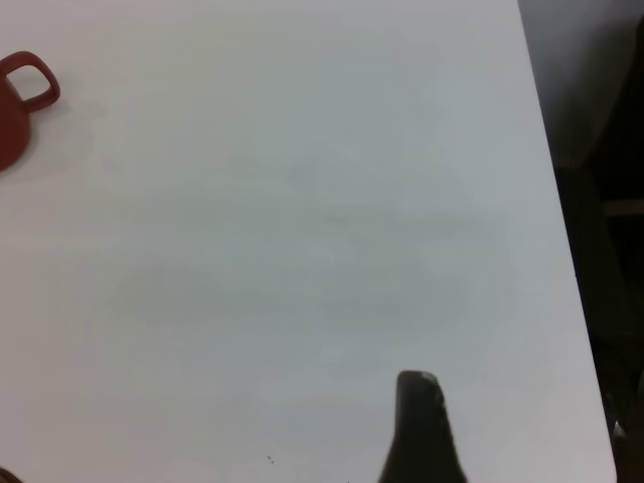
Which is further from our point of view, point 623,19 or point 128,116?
point 623,19

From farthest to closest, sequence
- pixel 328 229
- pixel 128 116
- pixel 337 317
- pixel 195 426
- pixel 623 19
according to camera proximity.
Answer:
pixel 623 19 > pixel 128 116 > pixel 328 229 > pixel 337 317 > pixel 195 426

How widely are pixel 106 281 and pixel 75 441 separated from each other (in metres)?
0.127

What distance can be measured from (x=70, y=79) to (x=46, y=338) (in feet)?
0.886

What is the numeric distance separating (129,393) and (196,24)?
15.59 inches

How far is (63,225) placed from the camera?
1.724 ft

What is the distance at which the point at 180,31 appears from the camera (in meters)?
0.646

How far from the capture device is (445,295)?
51.2cm

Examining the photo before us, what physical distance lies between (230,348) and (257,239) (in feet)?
0.328

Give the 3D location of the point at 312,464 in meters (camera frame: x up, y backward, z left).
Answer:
(-0.156, -0.440, 0.003)

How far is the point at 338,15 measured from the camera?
2.205ft

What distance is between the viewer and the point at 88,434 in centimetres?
44.3

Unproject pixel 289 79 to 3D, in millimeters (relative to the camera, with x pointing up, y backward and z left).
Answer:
(169, -622, 28)

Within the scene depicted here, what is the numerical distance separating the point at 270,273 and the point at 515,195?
238 millimetres

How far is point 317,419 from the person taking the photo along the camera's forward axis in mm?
457

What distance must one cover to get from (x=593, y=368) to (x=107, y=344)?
38.0 centimetres

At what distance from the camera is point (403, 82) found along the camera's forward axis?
2.065 ft

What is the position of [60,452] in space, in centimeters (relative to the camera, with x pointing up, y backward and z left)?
(-14.5, -43.5, 18.0)

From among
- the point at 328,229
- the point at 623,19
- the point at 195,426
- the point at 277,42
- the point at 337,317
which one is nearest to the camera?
the point at 195,426

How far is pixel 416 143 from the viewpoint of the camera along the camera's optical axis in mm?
591

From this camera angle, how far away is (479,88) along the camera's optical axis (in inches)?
24.82

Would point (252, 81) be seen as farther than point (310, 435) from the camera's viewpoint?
Yes

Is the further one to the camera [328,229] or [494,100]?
[494,100]
